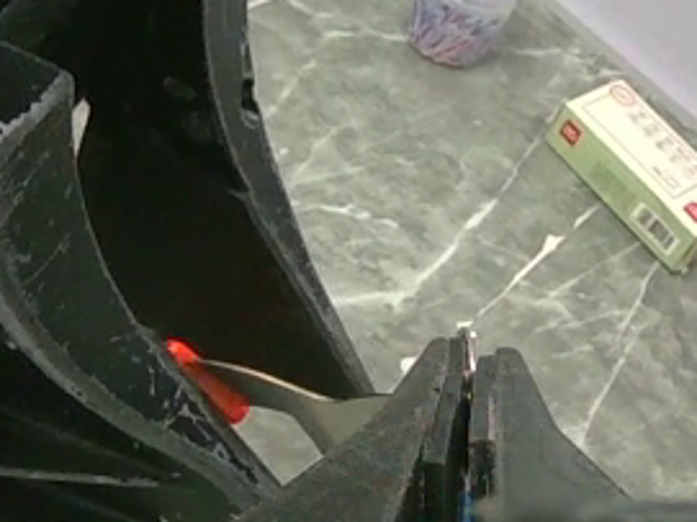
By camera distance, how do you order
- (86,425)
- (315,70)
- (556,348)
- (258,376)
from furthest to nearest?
1. (315,70)
2. (556,348)
3. (258,376)
4. (86,425)

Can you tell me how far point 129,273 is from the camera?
8.50 inches

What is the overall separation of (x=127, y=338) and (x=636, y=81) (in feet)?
1.849

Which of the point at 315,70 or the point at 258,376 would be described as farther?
the point at 315,70

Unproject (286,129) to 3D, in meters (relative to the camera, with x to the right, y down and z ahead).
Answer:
(-0.031, -0.070, 0.550)

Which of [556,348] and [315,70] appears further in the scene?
[315,70]

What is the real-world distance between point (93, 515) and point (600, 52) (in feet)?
1.800

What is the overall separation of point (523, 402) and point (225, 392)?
0.123 m

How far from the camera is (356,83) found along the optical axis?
1.920 feet

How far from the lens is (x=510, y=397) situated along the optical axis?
4.78 inches

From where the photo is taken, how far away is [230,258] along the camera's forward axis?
20.4 cm

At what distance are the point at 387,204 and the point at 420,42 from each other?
0.124m

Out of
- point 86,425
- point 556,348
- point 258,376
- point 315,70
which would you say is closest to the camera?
point 86,425

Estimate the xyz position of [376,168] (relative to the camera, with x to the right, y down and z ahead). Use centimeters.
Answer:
(1.6, -5.0, 55.2)

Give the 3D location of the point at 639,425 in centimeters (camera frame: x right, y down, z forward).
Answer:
(14.7, 8.4, 49.8)

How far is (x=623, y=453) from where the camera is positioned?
1.597ft

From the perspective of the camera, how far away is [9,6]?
13.8 cm

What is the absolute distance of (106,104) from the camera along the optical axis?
0.617ft

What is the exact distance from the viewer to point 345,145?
1.823 ft

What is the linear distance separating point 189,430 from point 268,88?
16.10 inches

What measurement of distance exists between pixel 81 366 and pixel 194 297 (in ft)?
0.199

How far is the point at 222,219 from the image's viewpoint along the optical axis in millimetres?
198
